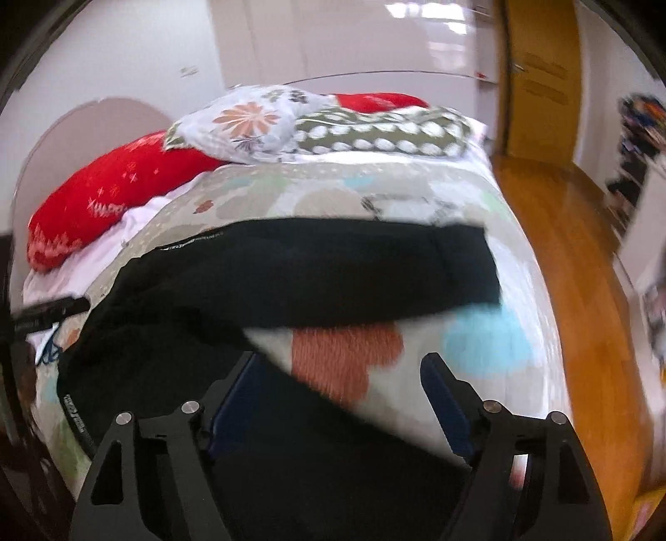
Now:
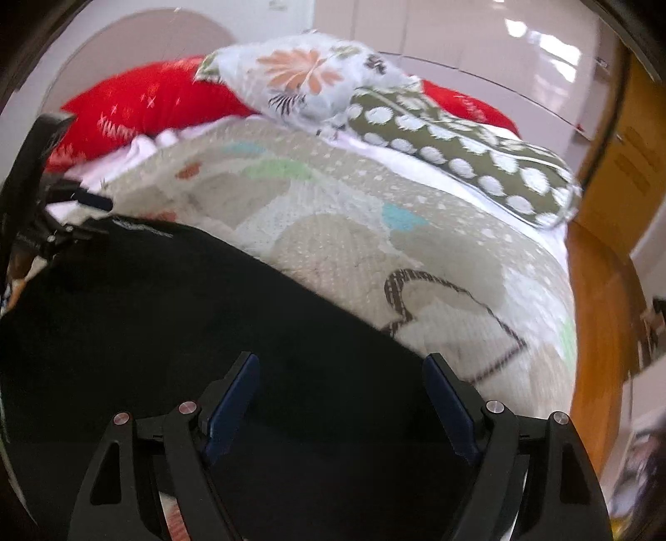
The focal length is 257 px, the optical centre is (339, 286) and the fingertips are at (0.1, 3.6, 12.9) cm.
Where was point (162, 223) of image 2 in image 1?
[209, 231]
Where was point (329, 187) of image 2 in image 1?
[307, 183]
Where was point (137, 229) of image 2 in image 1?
[186, 244]
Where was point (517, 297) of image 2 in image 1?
[442, 190]
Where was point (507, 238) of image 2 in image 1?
[427, 170]
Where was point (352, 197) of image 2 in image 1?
[324, 183]
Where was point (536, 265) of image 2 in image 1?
[451, 175]
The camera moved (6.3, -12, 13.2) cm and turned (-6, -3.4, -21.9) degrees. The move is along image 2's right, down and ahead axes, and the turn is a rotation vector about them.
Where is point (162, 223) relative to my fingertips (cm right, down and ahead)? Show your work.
In image 1: (209, 231)
Lens distortion: too large to triangulate
Depth by eye ~ 21.5 cm
Right of the camera ~ -18.5 cm
Down from the camera ~ -6.6 cm
From the fingertips = (right, down, depth) - fingertips = (-18.5, -6.6, 21.5) - (0.1, 3.6, 12.9) = (-18.6, -10.2, 8.6) cm
Between the fingers? no
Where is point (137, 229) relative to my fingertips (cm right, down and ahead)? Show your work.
In image 1: (186, 244)
Lens distortion: too large to triangulate
Depth by eye ~ 20.6 cm
Right of the camera ~ -21.7 cm
Down from the camera ~ -6.1 cm
From the fingertips = (right, down, depth) - fingertips = (-21.7, -6.1, 20.6) - (0.1, 3.6, 12.9) = (-21.8, -9.7, 7.7) cm
Between the fingers? no
